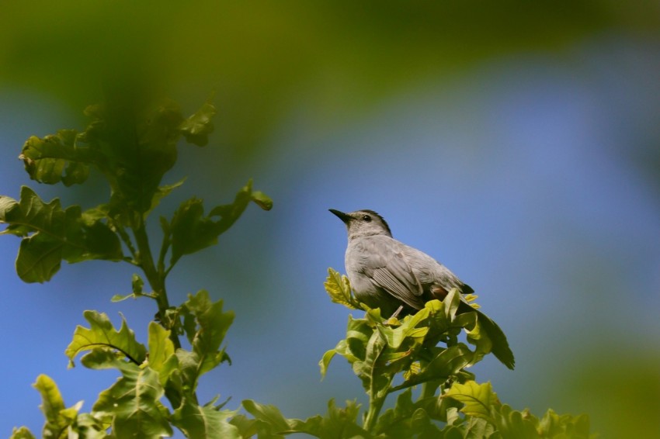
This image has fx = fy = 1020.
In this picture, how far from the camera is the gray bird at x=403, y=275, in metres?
0.868 metres.
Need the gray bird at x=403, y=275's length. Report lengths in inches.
8.1 inches.
